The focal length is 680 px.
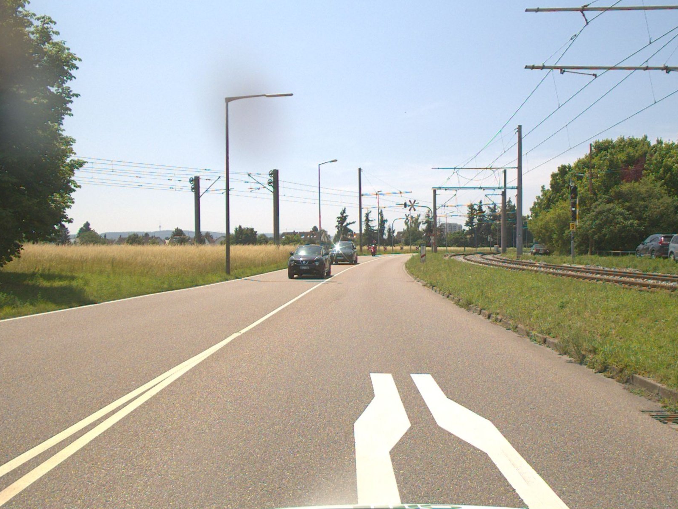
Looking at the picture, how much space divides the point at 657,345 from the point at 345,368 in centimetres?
409

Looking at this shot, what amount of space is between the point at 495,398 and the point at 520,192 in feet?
176

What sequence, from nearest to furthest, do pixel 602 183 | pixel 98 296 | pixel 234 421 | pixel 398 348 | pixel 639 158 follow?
pixel 234 421 → pixel 398 348 → pixel 98 296 → pixel 602 183 → pixel 639 158

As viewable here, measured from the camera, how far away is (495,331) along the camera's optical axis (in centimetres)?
1332

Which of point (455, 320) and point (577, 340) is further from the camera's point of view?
point (455, 320)

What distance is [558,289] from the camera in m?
15.3

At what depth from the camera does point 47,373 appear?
8742 millimetres

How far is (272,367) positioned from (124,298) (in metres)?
13.0

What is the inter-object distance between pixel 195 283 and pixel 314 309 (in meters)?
12.2

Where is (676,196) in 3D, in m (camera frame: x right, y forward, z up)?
(29.54, 58.51, 4.87)

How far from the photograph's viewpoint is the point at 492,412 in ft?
22.9

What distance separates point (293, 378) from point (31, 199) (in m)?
15.9

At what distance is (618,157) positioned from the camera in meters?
76.2

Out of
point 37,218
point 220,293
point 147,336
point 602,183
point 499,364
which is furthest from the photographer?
point 602,183

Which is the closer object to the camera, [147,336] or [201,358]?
[201,358]

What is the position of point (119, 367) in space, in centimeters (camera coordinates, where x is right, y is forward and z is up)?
(-289, 917, -141)

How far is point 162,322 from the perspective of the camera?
1464 cm

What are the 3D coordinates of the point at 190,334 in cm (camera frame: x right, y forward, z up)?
(-271, 1262, -139)

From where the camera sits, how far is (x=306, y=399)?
717cm

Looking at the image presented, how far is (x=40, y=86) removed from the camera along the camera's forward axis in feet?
72.9

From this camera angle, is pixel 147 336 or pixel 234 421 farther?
pixel 147 336

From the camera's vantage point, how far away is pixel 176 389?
7.68 meters

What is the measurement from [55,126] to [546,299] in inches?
639
